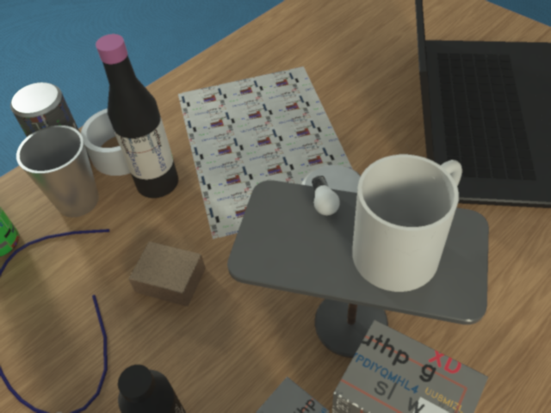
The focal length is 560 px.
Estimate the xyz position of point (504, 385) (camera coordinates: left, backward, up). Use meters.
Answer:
(-0.238, -0.587, -0.187)

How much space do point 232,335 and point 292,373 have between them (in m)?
0.081

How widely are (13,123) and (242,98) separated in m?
1.518

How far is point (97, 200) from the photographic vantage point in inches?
30.43

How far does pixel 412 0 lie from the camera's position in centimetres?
102.8

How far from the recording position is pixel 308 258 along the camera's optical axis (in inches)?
19.88

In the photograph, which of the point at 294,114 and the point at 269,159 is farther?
the point at 294,114

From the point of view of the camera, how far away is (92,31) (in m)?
2.427

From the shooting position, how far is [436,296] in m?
0.474

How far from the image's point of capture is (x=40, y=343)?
2.125ft

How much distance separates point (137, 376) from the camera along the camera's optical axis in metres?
0.494

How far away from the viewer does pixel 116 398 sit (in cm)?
60.3

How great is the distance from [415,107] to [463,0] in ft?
0.999

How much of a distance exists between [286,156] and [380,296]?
1.208ft

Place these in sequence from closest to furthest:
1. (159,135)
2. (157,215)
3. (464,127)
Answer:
(159,135) → (157,215) → (464,127)

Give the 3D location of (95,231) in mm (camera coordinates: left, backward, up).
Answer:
(235, -739, -32)

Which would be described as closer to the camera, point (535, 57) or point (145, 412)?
point (145, 412)
